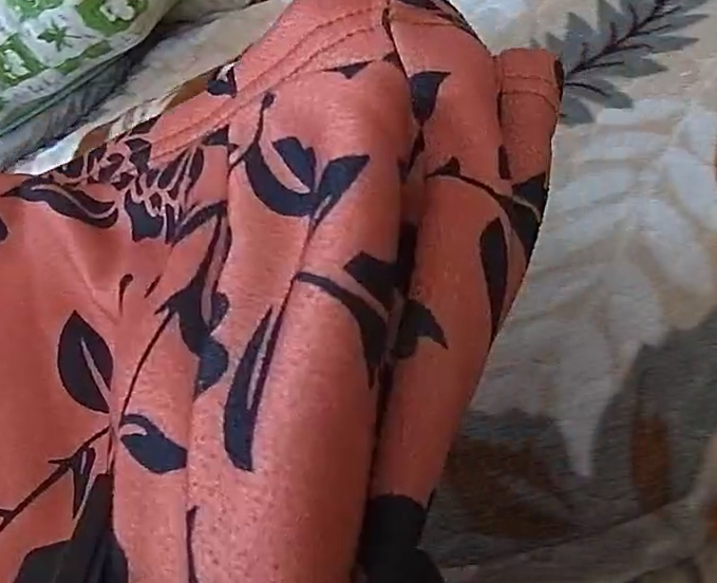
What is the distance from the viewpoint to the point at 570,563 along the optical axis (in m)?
0.17

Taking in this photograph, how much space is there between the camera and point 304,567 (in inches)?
2.91

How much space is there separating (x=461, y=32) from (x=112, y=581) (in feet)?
0.42

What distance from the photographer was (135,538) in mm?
86

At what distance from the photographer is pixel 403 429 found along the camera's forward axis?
9.1cm

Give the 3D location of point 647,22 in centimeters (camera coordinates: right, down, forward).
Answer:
(14.2, -12.4, 26.6)

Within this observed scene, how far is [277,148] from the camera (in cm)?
11.7

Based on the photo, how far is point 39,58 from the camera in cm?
40.7

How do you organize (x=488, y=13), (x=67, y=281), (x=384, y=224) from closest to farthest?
(x=384, y=224)
(x=67, y=281)
(x=488, y=13)

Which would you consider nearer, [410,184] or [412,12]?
[410,184]

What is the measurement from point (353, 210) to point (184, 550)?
0.179ft

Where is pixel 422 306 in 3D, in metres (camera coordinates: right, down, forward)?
(0.010, 0.002, 0.099)

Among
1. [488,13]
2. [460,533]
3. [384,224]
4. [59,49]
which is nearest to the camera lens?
[384,224]

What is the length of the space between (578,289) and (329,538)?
0.17 metres

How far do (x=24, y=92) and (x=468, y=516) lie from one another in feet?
1.42

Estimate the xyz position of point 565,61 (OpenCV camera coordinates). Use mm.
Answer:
(100, -105, 278)

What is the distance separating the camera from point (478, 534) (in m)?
0.19

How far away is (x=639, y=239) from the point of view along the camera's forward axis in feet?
0.72

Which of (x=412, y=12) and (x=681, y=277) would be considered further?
(x=681, y=277)

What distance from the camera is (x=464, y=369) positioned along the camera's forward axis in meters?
0.10

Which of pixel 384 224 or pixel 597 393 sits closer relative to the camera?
pixel 384 224

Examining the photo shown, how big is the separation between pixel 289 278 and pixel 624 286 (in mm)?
158

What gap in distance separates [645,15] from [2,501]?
1.062 ft
